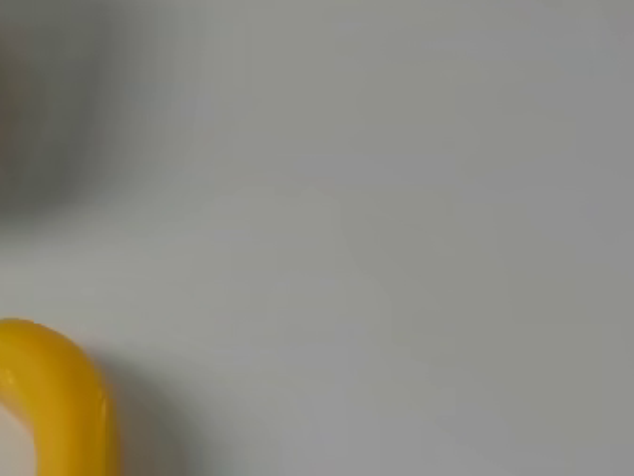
1. What distance separates the spot at 546,475 from the camera? No need to be exact. Say it as you would aloud.
Four hundred sixteen millimetres
2. From this vantage point, how far off is the spot at 512,83? No need to be exact. Say it as you would aloud.
Five hundred seventy-four millimetres
3. Which is at less depth: the spot at 516,285 or the spot at 245,134?
The spot at 516,285
4. Is the spot at 544,271 more distant from the camera than 1000 millimetres? True or false?
False
